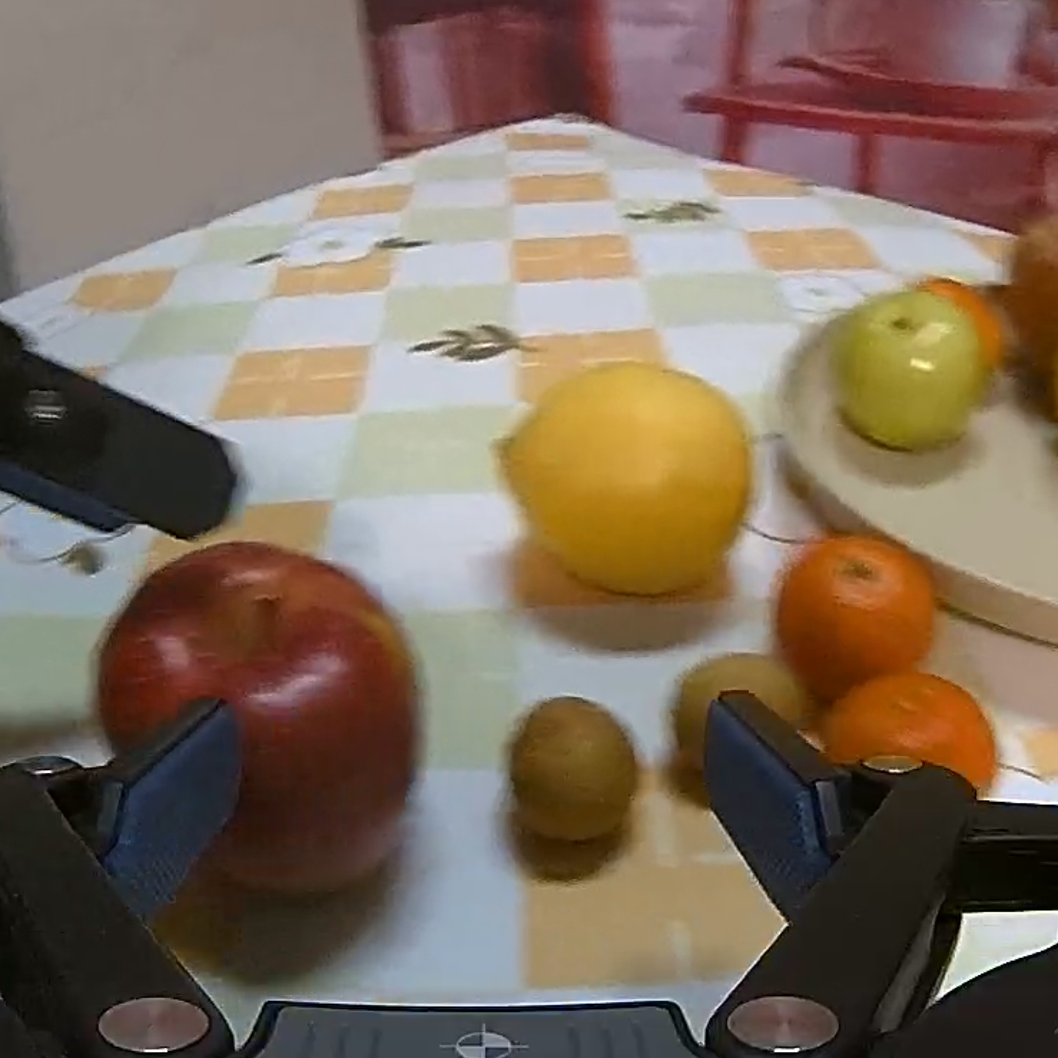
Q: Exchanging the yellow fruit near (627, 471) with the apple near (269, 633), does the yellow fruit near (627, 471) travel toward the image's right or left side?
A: left
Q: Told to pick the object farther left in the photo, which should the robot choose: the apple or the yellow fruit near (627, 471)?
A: the apple
